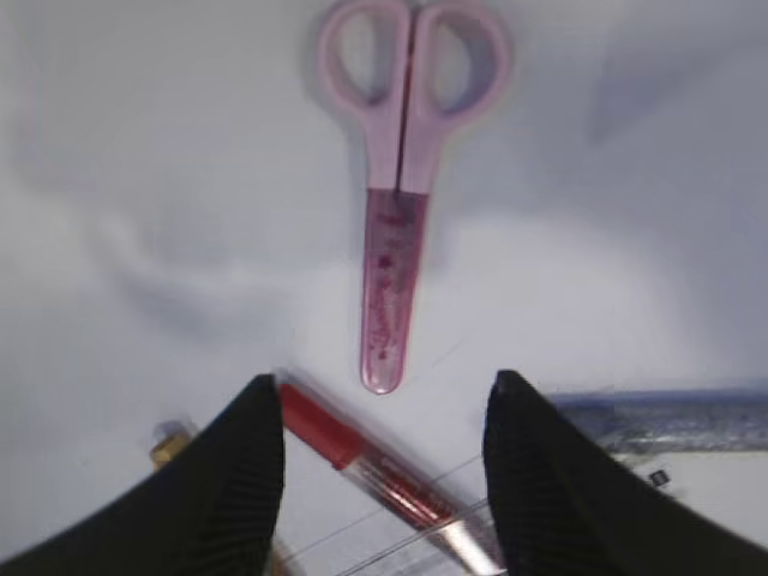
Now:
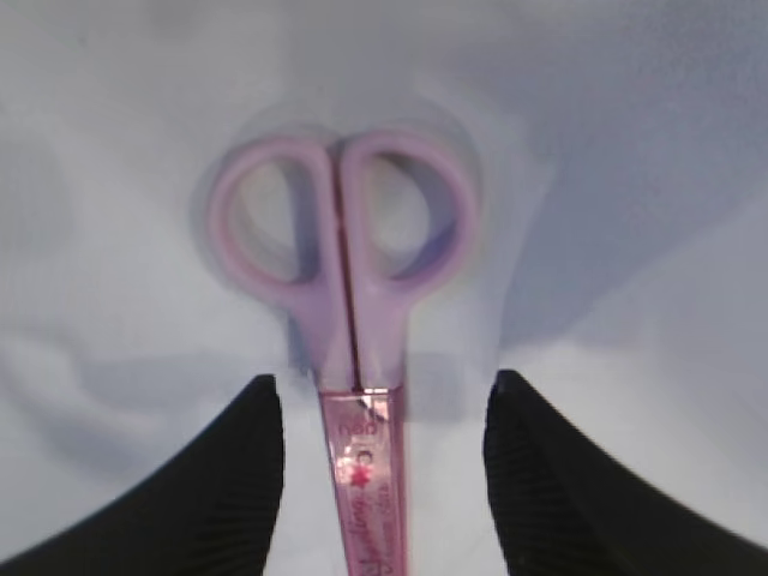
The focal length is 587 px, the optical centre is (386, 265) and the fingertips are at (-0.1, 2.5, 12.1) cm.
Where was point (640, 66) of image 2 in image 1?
out of view
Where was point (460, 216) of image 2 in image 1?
[494, 71]
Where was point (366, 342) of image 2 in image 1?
[409, 156]
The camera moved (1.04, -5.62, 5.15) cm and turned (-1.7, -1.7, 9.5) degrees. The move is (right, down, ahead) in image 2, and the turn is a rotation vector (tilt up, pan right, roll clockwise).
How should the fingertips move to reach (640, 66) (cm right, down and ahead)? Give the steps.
Same point in image 1: out of view, so can't triangulate
Estimated depth ≈ 10.7 cm
Right of the camera = (x - centre x) × depth / focal length = (640 - 386) × 10.7 / 587 = 4.6 cm
Down from the camera = (y - centre y) × depth / focal length = (66 - 265) × 10.7 / 587 = -3.6 cm
Offset = (right, down, depth) - fingertips = (4.6, -3.6, 10.7) - (-0.1, 2.5, 12.1) = (4.7, -6.1, -1.4) cm
If I closed now, would that point be between the fingertips? no
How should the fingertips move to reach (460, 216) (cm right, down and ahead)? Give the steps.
Same point in image 1: (494, 71)
Lens distortion: small
Without the rotation = (494, 71) rotated by (1.7, 1.7, -9.5) degrees = (478, 34)
Disparity in y = 34 - 216 = -182 px
Pixels from centre = 34 - 265 = -231 px
Depth = (focal length × move down - pixels from centre × move ahead) / disparity = (587 × (-5.62) - (-231) × 5.15) / (-182) = (-3298.94 - (-1189.65)) / (-182) = -2109.29 / (-182) = 11.6 cm
Right of the camera = (x - centre x) × depth / focal length = (460 - 386) × 11.6 / 587 = 1.5 cm
Down from the camera = (y - centre y) × depth / focal length = (216 - 265) × 11.6 / 587 = -1.0 cm
Offset = (right, down, depth) - fingertips = (1.5, -1.0, 11.6) - (-0.1, 2.5, 12.1) = (1.6, -3.5, -0.5) cm
If I closed now, would that point be between the fingertips? no
